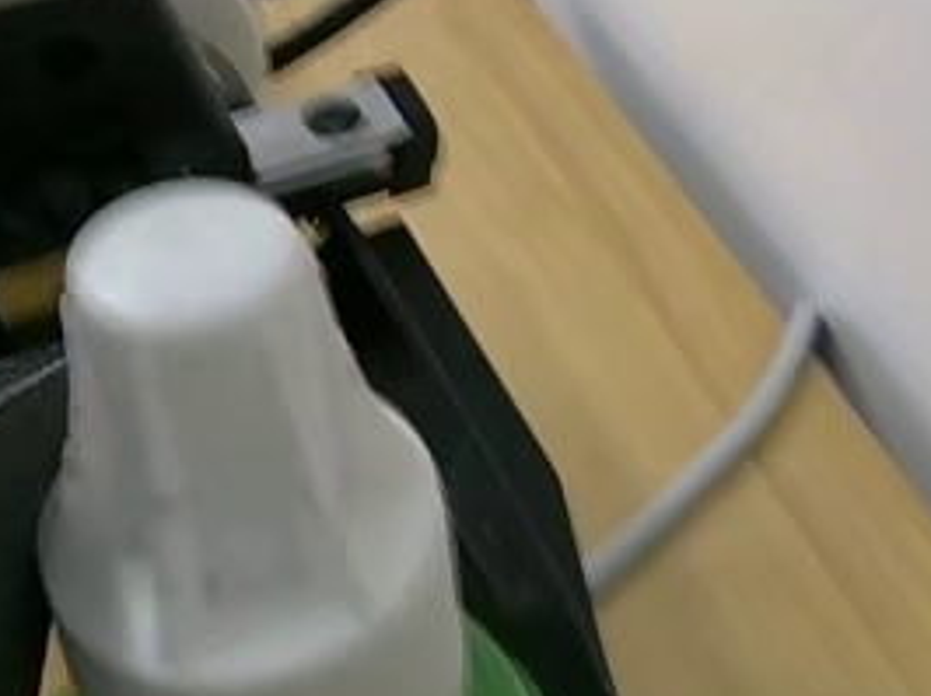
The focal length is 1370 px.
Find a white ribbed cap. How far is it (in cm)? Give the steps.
Location: (243, 543)
Edge pixels: (43, 549), (440, 483)
Span in the image = sqrt((440 - 43)^2 + (549 - 483)^2) = 402 px
Real span: about 2.5 cm
Depth = focal length * real span / span in the image = 1370 * 2.5 / 402 = 8.5 cm
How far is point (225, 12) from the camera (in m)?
0.15
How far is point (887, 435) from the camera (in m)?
0.39
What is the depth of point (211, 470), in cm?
7.7
